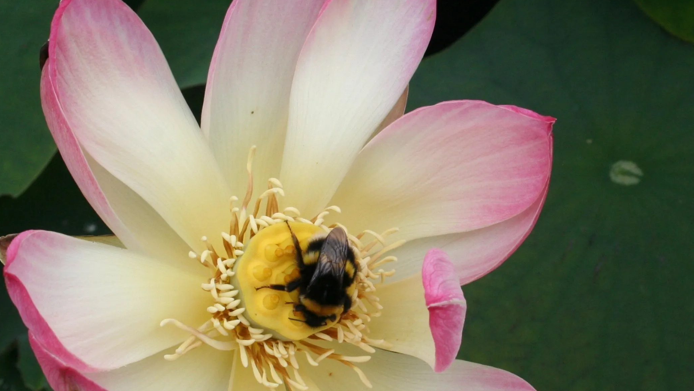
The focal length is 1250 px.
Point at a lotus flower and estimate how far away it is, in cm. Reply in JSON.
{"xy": [240, 245], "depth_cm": 24.7}
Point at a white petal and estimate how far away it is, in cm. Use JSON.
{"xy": [266, 49], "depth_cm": 24.4}
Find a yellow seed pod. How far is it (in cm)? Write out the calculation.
Location: (273, 271)
Endpoints: (270, 331), (279, 222)
Size in the image = sqrt((279 - 270)**2 + (331 - 222)**2) = 109 px
Real size ~ 2.1 cm
Depth = focal length * real size / size in the image = 1250 * 2.1 / 109 = 24.1 cm
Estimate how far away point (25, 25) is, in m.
0.290
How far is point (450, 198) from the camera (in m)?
0.242
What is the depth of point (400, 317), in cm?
24.4
